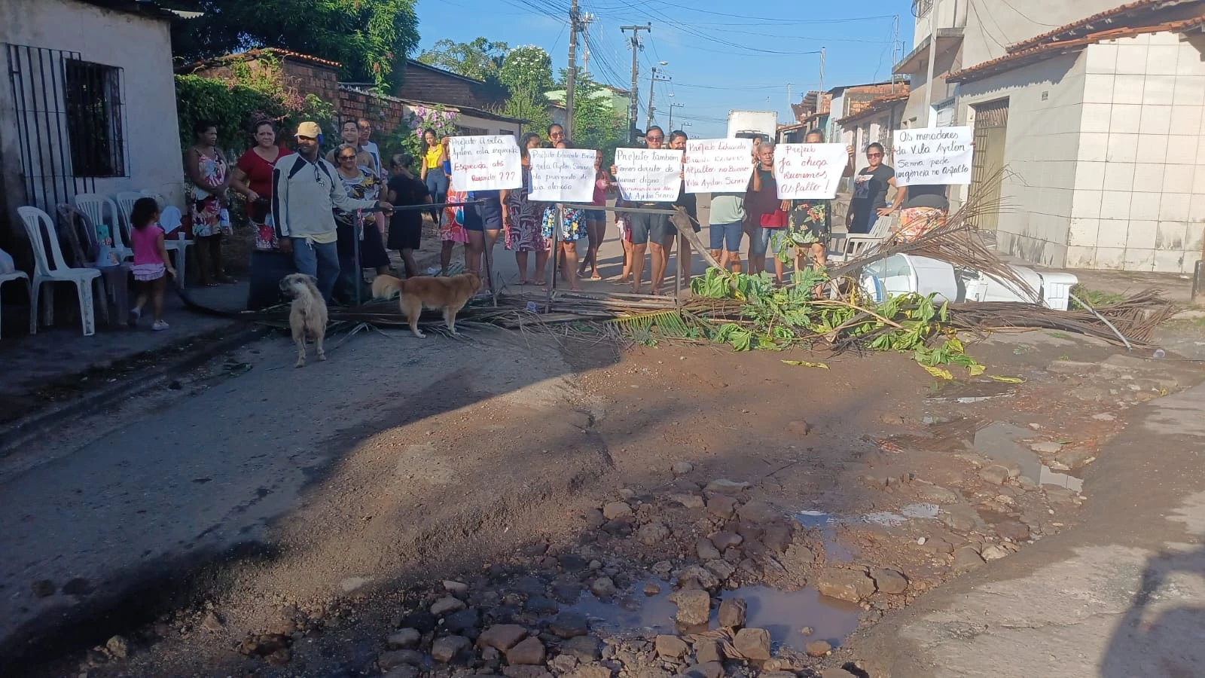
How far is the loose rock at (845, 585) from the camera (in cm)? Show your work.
Opposite edges: (817, 579), (875, 590)
True size ≈ 24.3 cm
Apparent size = √((875 - 817)² + (590 - 579)²) = 59 px
Focal length ≈ 900 px
Distance from the camera = focal length × true size / apparent size = 900 × 24.3 / 59 = 370.7 cm
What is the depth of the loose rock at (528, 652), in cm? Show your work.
Opposite edges: (505, 652), (545, 652)
True size ≈ 13.9 cm
Apparent size = 545 - 505 = 40 px
Distance from the camera = focal length × true size / apparent size = 900 × 13.9 / 40 = 312.8 cm
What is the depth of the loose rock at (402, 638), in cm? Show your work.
Opposite edges: (387, 638), (421, 637)
True size ≈ 12.2 cm
Apparent size = √((421 - 387)² + (638 - 637)²) = 34 px
Distance from the camera = focal length × true size / apparent size = 900 × 12.2 / 34 = 322.9 cm
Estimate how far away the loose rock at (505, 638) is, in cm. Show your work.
Opposite edges: (479, 635), (525, 637)
True size ≈ 16.7 cm
Apparent size = √((525 - 479)² + (637 - 635)²) = 46 px
Distance from the camera = focal length × true size / apparent size = 900 × 16.7 / 46 = 326.7 cm
